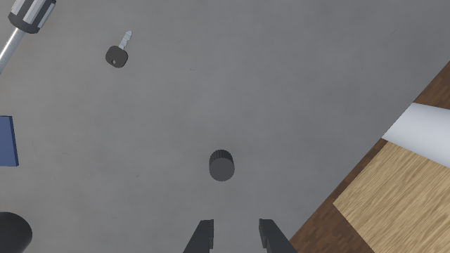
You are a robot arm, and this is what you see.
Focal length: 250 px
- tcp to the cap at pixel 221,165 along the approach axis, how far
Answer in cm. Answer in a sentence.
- Along the gripper's pointing direction, the cap at pixel 221,165 lies ahead of the fingertips by 8.8 cm.
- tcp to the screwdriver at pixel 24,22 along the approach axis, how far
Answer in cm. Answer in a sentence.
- Along the gripper's pointing direction, the screwdriver at pixel 24,22 lies ahead of the fingertips by 8.4 cm.
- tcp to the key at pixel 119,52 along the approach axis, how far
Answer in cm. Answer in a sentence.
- Along the gripper's pointing direction, the key at pixel 119,52 lies ahead of the fingertips by 10.6 cm.
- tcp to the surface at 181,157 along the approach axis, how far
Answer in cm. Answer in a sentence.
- Along the gripper's pointing direction, the surface at 181,157 lies ahead of the fingertips by 11.2 cm.
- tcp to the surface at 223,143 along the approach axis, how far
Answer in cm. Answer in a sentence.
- Along the gripper's pointing direction, the surface at 223,143 lies ahead of the fingertips by 11.4 cm.
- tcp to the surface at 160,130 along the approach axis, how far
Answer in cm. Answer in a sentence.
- Along the gripper's pointing direction, the surface at 160,130 lies ahead of the fingertips by 11.1 cm.
